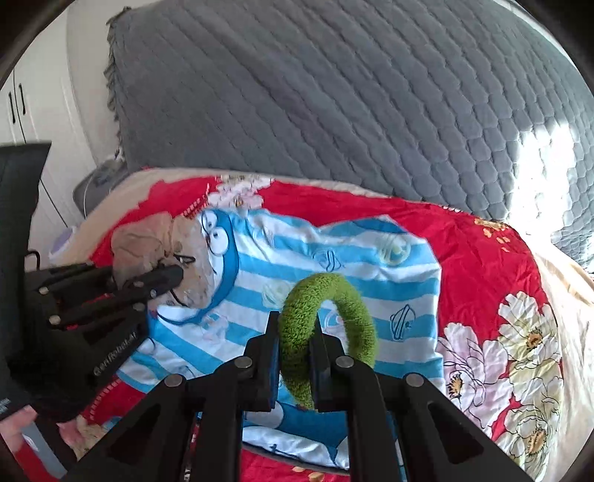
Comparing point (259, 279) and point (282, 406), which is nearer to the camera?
point (282, 406)

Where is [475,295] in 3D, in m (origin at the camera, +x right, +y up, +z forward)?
(0.230, -0.048, 0.222)

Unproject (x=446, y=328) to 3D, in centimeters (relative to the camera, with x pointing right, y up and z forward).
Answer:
(16.8, -7.9, 20.6)

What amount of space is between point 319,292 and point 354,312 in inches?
1.27

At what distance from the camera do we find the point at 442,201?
1.319 ft

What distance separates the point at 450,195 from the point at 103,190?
3.303 feet

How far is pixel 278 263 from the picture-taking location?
27.6 cm

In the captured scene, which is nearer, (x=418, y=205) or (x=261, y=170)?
(x=418, y=205)

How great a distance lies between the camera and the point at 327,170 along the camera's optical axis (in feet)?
1.49

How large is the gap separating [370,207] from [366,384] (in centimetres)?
32.0

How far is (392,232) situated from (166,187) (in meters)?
0.43

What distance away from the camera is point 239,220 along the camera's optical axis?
0.28 meters

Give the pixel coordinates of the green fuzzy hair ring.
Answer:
(330, 319)

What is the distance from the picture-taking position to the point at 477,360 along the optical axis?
0.17m

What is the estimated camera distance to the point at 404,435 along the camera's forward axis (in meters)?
0.05

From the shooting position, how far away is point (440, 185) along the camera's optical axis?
38.3 centimetres

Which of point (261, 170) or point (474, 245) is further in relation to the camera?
point (261, 170)

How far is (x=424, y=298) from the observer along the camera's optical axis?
0.637 feet
